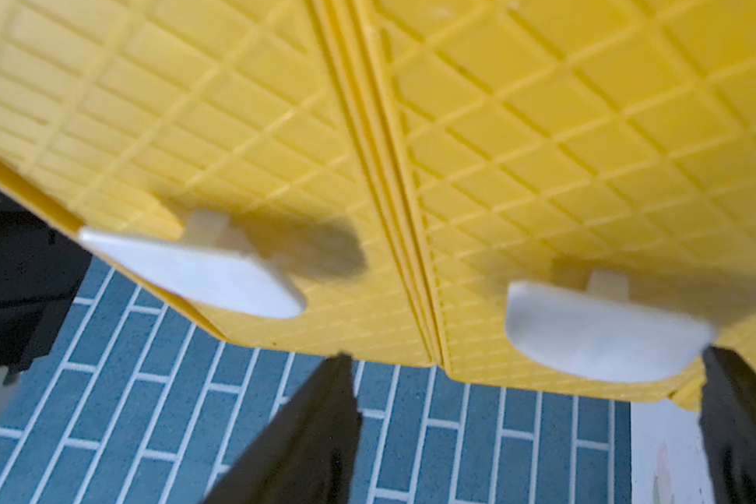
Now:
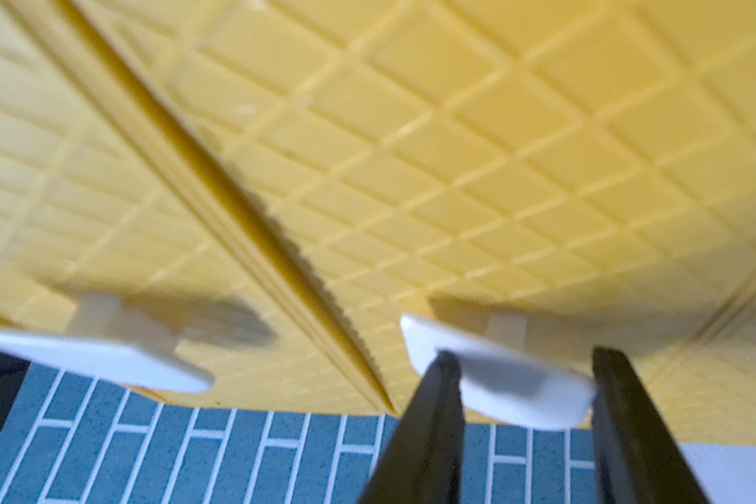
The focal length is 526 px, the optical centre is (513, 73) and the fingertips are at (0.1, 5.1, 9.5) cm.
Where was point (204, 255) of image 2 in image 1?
[336, 169]
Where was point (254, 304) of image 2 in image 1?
[361, 230]
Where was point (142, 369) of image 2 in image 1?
[247, 287]
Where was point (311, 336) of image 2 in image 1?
[401, 271]
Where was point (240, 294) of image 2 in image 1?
[352, 216]
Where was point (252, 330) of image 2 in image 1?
[345, 260]
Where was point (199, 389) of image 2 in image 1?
[287, 315]
